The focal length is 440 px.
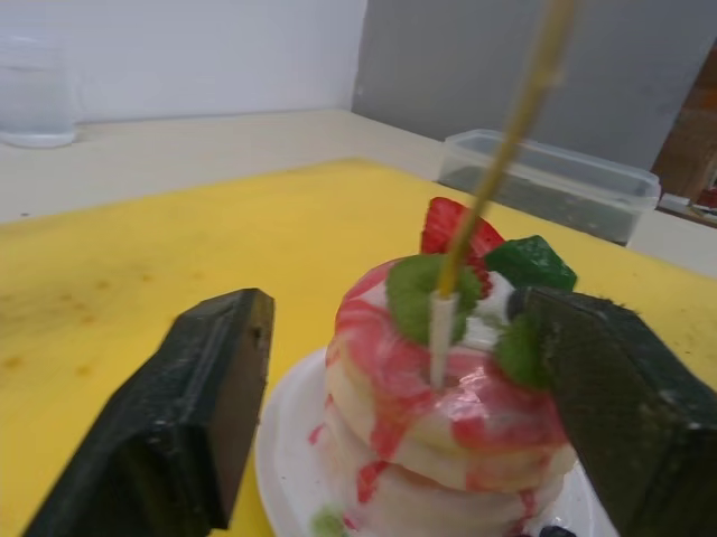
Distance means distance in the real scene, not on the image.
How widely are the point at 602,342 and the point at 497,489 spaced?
5.4 cm

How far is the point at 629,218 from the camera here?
39.0cm

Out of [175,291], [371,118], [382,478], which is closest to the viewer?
[382,478]

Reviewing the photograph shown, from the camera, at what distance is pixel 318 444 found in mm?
140

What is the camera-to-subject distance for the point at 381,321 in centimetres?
11.3

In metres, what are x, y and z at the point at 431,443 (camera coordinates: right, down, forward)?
(0.016, 0.040, 0.100)

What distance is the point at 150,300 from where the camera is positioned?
21.8cm

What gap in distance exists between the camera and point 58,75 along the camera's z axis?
0.434 metres

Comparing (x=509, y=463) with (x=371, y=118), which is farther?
(x=371, y=118)

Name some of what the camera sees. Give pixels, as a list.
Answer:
- candle (509,140)

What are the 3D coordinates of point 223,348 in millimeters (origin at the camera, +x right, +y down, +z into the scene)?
(-21, 12, 68)

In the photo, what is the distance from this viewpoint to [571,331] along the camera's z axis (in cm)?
8.1

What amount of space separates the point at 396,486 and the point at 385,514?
10 millimetres

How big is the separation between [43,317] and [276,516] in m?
0.145

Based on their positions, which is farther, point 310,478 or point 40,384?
point 40,384

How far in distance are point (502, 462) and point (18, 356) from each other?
0.603ft

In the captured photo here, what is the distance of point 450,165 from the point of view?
464 millimetres

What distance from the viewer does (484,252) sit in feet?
0.394
